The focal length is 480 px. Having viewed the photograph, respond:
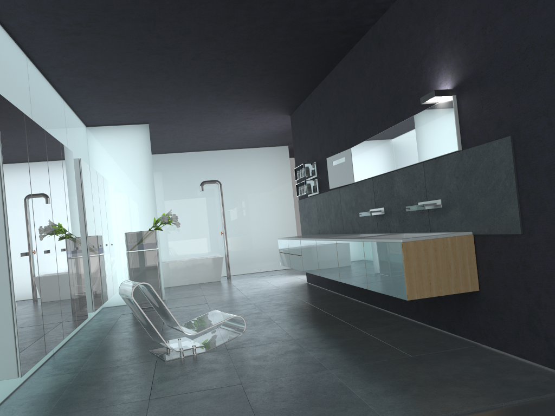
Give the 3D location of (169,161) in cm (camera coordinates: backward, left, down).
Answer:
(-1407, 317, -166)

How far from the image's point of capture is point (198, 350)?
5386mm

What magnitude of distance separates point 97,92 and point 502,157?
20.8ft

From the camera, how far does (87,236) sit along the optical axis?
6875 millimetres

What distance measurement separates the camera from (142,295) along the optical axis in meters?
9.33

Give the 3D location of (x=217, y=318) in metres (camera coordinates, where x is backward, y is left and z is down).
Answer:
(-5.65, 0.71, 1.17)

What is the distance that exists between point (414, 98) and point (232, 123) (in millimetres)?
6330

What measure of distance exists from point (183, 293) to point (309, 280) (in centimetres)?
292

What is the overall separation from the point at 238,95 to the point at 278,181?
19.9 ft

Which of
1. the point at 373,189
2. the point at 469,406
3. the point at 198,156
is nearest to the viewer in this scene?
the point at 469,406

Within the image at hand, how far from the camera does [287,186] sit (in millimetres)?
14752

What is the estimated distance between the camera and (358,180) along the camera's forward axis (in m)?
7.13

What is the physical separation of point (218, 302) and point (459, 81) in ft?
20.0

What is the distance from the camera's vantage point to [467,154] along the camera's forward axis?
4.48 metres

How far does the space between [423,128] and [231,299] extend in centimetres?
541

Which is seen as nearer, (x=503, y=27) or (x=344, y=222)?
(x=503, y=27)

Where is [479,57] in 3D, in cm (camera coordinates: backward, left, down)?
(-421, -177, -141)

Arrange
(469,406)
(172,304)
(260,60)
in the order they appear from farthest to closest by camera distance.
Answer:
(172,304) > (260,60) > (469,406)

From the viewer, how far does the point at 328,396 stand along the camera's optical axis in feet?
11.9

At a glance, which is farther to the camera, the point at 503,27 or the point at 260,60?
the point at 260,60

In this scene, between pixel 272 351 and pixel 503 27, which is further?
pixel 272 351

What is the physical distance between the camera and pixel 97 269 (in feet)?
24.2

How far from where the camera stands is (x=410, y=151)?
5.51 meters
